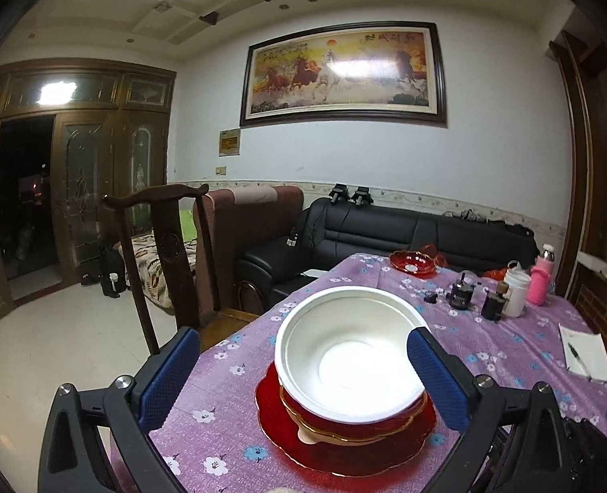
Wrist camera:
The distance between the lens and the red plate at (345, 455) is 16cm.
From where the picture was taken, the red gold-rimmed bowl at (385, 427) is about 16cm away.
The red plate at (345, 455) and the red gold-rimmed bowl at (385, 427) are 4cm apart.
